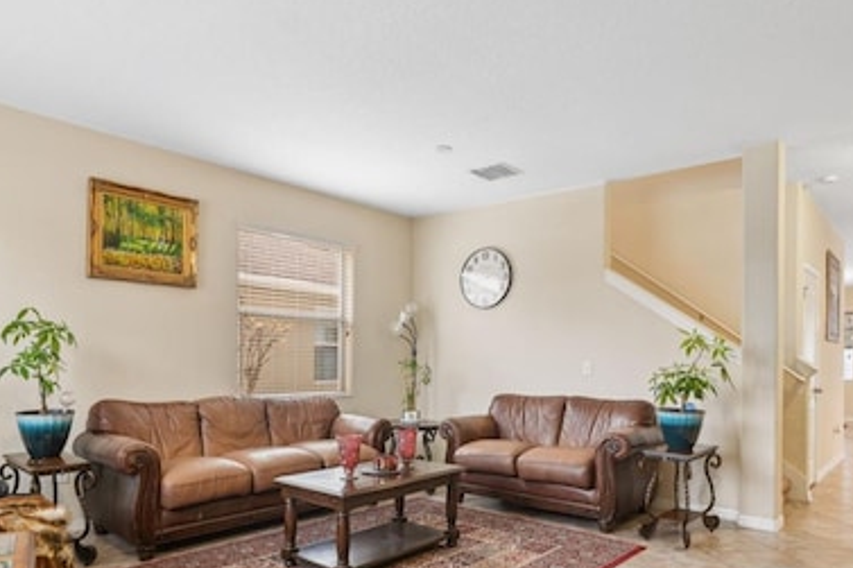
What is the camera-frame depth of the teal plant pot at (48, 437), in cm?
341.0
